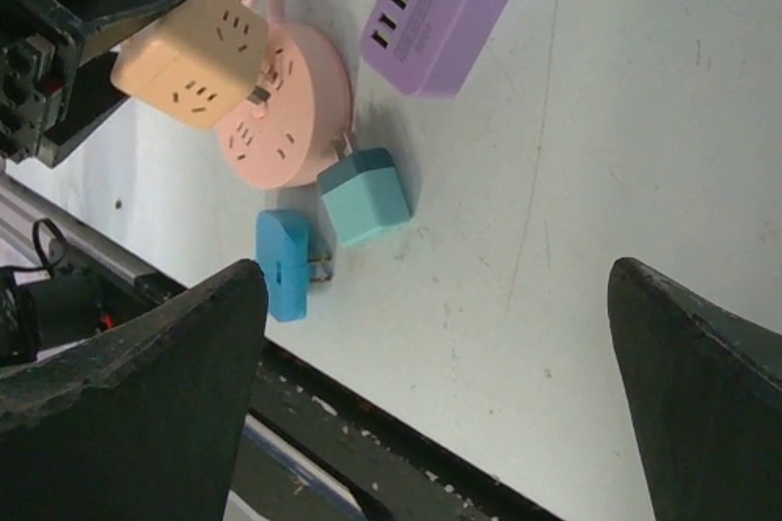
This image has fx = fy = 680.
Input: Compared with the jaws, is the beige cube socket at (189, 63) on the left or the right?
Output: Easy: left.
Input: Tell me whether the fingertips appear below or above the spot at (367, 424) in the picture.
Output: In the picture, the fingertips are above the spot at (367, 424).
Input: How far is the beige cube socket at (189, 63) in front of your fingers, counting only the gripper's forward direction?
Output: Approximately 18.1 centimetres.
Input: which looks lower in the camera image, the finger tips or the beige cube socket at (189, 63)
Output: The finger tips are lower in the camera image.
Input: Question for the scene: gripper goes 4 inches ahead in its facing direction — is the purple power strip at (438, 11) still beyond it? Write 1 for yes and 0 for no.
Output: 1
